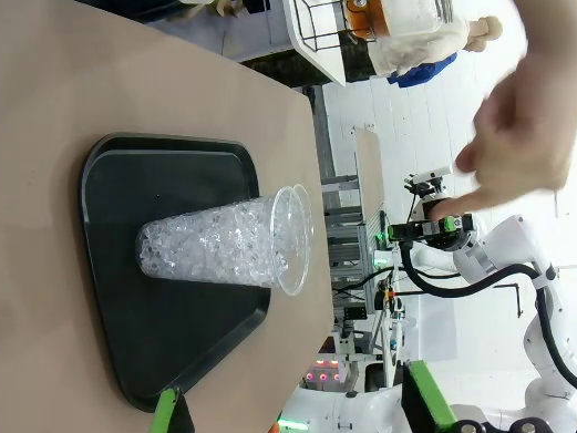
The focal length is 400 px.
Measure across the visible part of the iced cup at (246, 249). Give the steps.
Physical size ≈ 16.5 cm
Opposite edges: (142, 270), (311, 236)
Size in the image = √((311 − 142)² + (270 − 236)²) = 172 px
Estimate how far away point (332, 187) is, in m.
2.604
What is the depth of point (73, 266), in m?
0.289
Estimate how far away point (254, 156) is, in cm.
61.3
